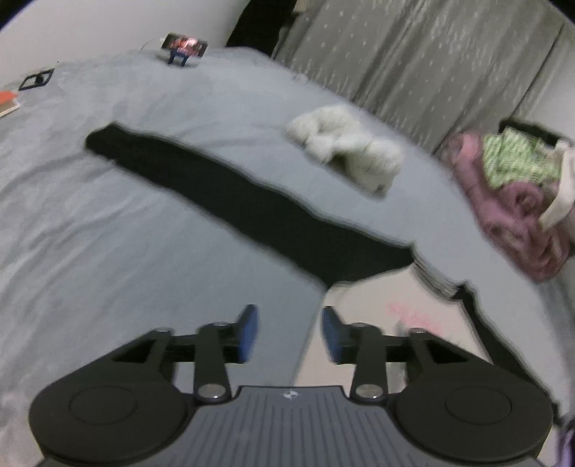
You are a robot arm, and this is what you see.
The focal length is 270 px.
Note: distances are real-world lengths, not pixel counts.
Between the spot at pixel <336, 328> and the spot at pixel <381, 383>, the distance is 1.6 inches.
Between the spot at pixel <178, 78> and the spot at pixel <129, 331>, the distance is 28.1 inches.
Between the spot at pixel <251, 223> and the spot at pixel <147, 55>, the distance is 35.7 inches.
Seen from the camera, the spot at pixel <147, 55> lies at a depth of 27.0 inches.
By my estimate, the spot at pixel <423, 38> is 59.6 inches from the camera.
